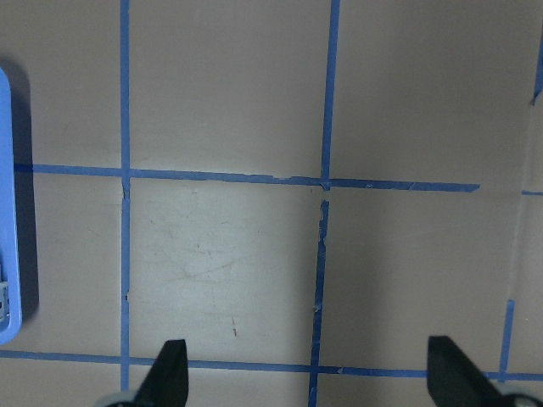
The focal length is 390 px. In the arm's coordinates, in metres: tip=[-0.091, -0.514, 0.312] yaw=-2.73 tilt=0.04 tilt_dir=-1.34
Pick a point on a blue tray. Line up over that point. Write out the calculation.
Blue tray: pixel (10, 287)
Where the gripper would land: (284, 231)
Offset right in the image ≈ -0.324 m
Offset up in the image ≈ -0.056 m
Image right, in the arm's axes = (cos(yaw), sin(yaw)) = (cos(-2.73), sin(-2.73)) = (-0.916, -0.400)
Image up, in the arm's axes = (-sin(yaw), cos(yaw)) = (0.400, -0.916)
Move = offset right · image right + offset up · image up = -0.324 · (-0.916, -0.400) + (-0.056) · (0.400, -0.916) = (0.274, 0.181) m
New position = tip + move = (-0.091, -0.514) + (0.274, 0.181) = (0.183, -0.333) m
Distance to move = √(0.274² + 0.181²) = 0.328 m
Lined up before the move (within 0.02 m)? 0.328 ≥ 0.02, so no
